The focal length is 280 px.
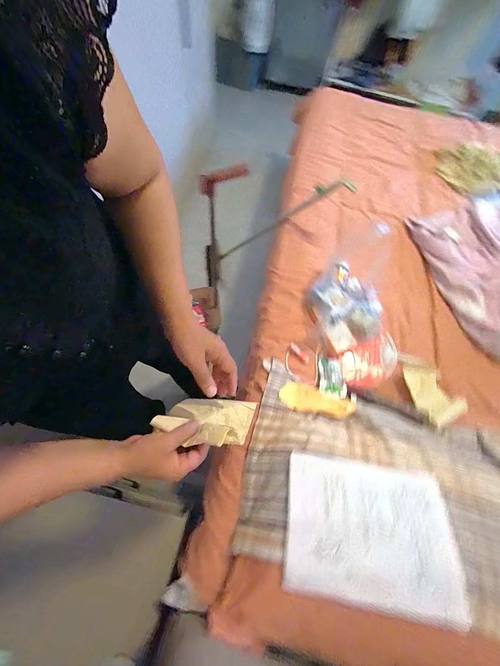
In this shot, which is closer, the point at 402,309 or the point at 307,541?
the point at 307,541

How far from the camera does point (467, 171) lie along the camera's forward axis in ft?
4.226

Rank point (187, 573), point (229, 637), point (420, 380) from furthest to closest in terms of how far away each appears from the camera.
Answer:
point (420, 380), point (187, 573), point (229, 637)

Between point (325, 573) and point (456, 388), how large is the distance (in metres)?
0.707

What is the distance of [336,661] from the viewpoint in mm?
492

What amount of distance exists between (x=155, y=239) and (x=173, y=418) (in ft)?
0.830

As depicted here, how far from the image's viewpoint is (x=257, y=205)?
1.578m

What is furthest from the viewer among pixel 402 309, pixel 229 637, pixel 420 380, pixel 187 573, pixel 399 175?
pixel 399 175

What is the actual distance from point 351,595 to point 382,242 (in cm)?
108.1

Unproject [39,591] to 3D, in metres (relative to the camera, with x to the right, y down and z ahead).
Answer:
(-0.451, 0.549, 0.609)

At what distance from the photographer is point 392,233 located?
1109 mm

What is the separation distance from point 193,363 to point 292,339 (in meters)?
0.466

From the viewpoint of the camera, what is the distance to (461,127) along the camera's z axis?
4.735ft

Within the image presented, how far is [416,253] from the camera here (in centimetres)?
106.4

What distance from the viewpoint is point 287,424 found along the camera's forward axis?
66.5 centimetres

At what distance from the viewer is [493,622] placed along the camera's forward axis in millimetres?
480

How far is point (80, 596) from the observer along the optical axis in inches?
24.99

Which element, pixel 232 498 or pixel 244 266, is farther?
pixel 244 266

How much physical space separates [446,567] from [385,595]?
0.116 meters

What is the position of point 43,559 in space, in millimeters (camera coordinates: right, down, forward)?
(-466, 507, 639)

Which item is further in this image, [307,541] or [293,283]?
[293,283]

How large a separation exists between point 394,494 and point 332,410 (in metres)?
0.198

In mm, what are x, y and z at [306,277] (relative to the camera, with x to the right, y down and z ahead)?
(183, -186, 905)
